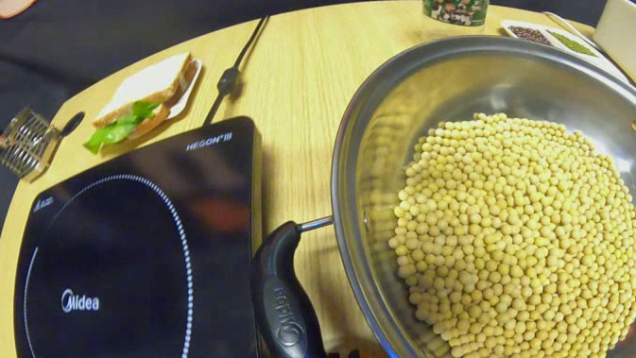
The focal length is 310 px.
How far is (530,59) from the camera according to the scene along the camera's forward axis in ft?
0.526

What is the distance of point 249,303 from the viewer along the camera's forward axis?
12.7cm

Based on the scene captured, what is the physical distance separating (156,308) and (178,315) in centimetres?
1.7

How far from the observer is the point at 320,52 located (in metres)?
0.342

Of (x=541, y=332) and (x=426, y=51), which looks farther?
(x=426, y=51)

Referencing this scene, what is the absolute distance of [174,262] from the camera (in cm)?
14.9

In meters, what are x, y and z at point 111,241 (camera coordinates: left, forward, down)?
(0.141, 0.167, 0.040)

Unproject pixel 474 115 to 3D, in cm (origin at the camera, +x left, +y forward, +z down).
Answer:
(-10.7, 18.8, -5.5)

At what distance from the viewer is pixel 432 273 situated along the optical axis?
0.141 meters

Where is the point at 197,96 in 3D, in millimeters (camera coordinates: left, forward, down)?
(138, 323, -114)

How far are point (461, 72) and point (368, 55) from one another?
0.182 meters

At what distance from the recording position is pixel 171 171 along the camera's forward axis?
0.191 meters

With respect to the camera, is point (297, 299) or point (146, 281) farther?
point (146, 281)

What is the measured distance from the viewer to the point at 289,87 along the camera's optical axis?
30.4 centimetres

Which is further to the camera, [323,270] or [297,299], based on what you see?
[323,270]

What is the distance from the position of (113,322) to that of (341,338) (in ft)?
0.460

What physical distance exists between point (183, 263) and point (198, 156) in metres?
0.083

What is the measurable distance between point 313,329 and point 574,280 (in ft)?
0.487

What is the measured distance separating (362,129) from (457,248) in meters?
0.086

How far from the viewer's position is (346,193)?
11.8cm

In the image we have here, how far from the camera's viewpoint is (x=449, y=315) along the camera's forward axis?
0.125m
